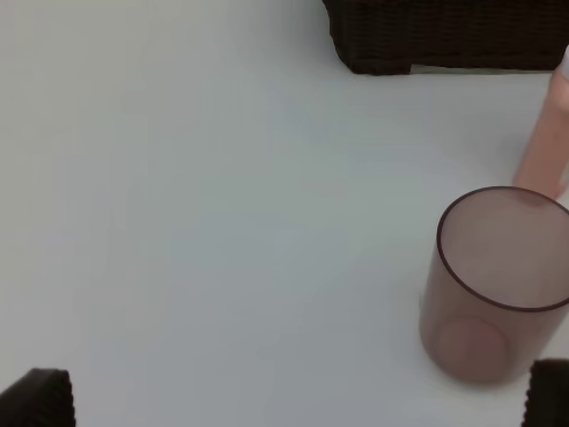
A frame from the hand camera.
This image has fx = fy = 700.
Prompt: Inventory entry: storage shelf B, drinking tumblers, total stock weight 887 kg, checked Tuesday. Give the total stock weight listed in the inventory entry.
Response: 887 kg

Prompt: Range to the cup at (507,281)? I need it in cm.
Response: Roughly 39.0 cm.

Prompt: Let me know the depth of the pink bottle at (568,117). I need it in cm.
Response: Roughly 40.5 cm.

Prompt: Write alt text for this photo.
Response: A translucent pinkish-brown cup stands on a pale surface near a pink item and a dark woven basket.

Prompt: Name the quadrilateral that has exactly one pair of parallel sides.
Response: Trapezoid (trapezium in British English)

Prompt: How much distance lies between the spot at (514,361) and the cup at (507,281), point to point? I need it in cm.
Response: Roughly 4.9 cm.

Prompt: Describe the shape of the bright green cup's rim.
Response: Round, but the cup is pinkish-brown, not green

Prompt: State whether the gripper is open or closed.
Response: Open

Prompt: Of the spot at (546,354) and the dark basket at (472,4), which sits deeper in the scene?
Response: The dark basket at (472,4).

